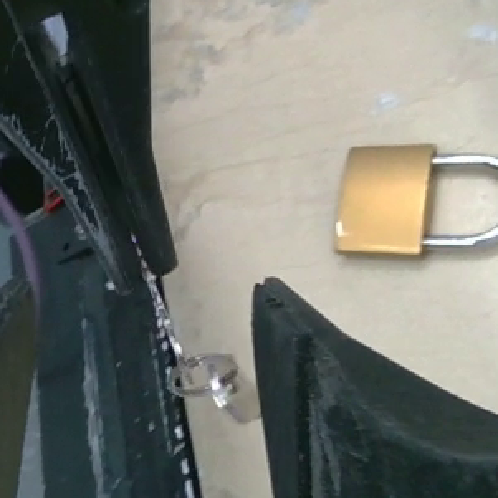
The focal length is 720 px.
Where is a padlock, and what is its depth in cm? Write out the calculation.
Pixel: (384, 194)
Edges: (430, 146), (430, 247)
Apparent span = 247 - 146 = 101 px
Actual span ≈ 5.7 cm
Distance from the camera = focal length * actual span / apparent span = 720 * 5.7 / 101 = 40.6 cm
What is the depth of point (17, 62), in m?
0.14
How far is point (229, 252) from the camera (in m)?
0.48
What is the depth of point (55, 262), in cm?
55.6
